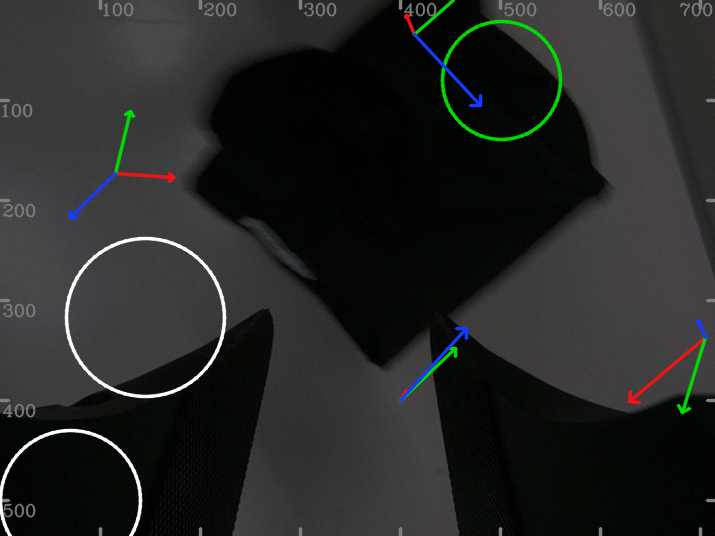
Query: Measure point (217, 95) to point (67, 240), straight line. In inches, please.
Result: Looks like 5.9 inches.
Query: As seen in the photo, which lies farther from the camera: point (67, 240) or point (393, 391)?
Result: Probably point (393, 391).
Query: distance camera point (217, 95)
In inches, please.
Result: Looks like 11.8 inches.
